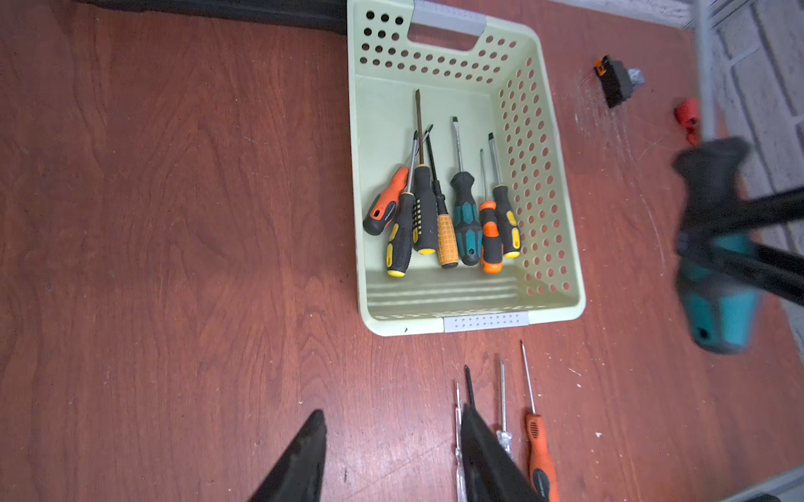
[request] Relative to my fingertips, how far to the side is the long-shafted screwdriver at [506, 220] (cm)?
[reply] right 13 cm
[request] Relative to my fingertips, how far to the side is the orange handle at [534, 422] (cm)?
[reply] right 15 cm
[request] Relative to my fingertips, how far to the side is the light green bin at [484, 84] (cm)?
[reply] right 12 cm
[request] In the direction the gripper is pointing, how far off is the light green bin at [484, 84] (cm)?
[reply] 37 cm
[request] Camera distance of the long-shafted screwdriver at [506, 220] (cm)?
[reply] 33 cm
[request] Project the fingertip-to-orange handle at [534, 422] vector onto the approach axis: how long is it (cm)?
[reply] 13 cm
